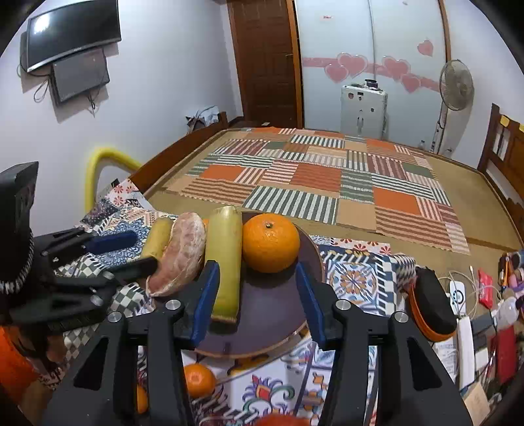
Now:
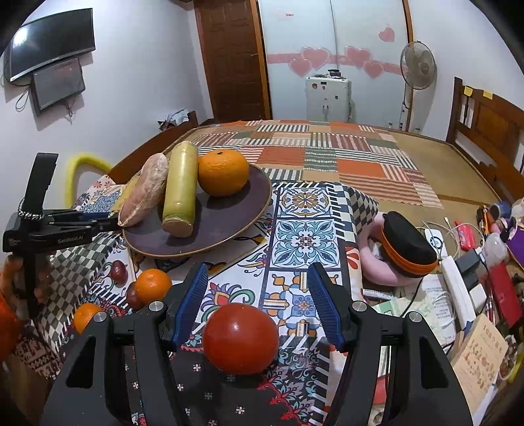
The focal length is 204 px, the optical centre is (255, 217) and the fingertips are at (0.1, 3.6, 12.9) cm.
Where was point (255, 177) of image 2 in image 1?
[304, 250]
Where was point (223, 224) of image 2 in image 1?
[269, 317]
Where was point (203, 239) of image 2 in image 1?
[246, 332]
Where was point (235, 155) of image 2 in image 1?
[286, 229]
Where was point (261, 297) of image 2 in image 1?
[300, 394]
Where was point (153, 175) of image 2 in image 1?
[188, 250]
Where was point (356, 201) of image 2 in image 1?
[399, 272]
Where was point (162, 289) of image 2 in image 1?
[206, 387]
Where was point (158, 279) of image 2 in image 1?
[202, 380]
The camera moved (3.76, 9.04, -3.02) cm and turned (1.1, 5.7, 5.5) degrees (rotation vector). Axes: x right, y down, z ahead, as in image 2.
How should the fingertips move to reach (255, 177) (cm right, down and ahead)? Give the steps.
In image 1: (304, 250)
Lens distortion: small
Without the rotation = (304, 250) rotated by (-1.1, -5.7, -5.5) degrees = (286, 250)
Disparity in y = 250 - 177 = 73 px
Pixels from centre = 250 - 217 = 33 px
Depth = (focal length * move down - pixels from centre * move ahead) / disparity = (204 * 9.04 - 33 * (-3.02)) / 73 = (1844.16 - (-99.66)) / 73 = 1943.82 / 73 = 26.6 cm
Right of the camera = (x - centre x) * depth / focal length = (255 - 255) * 26.6 / 204 = 0.0 cm
Down from the camera = (y - centre y) * depth / focal length = (177 - 217) * 26.6 / 204 = -5.2 cm
From the fingertips = (right, down, depth) - fingertips = (0.0, -5.2, 26.6) - (0.1, 3.6, 12.9) = (-0.1, -8.8, 13.7) cm
Between the fingers? no
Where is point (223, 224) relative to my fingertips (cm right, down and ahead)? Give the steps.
In image 1: (269, 317)
Lens distortion: small
Without the rotation = (269, 317) rotated by (-1.1, -5.7, -5.5) degrees = (259, 321)
Disparity in y = 321 - 224 = 97 px
Pixels from centre = 321 - 217 = 104 px
Depth = (focal length * move down - pixels from centre * move ahead) / disparity = (204 * 9.04 - 104 * (-3.02)) / 97 = (1844.16 - (-314.08)) / 97 = 2158.24 / 97 = 22.2 cm
Right of the camera = (x - centre x) * depth / focal length = (223 - 255) * 22.2 / 204 = -3.5 cm
Down from the camera = (y - centre y) * depth / focal length = (224 - 217) * 22.2 / 204 = 0.8 cm
From the fingertips = (right, down, depth) - fingertips = (-3.5, 0.8, 22.2) - (0.1, 3.6, 12.9) = (-3.6, -2.8, 9.3) cm
Between the fingers? no
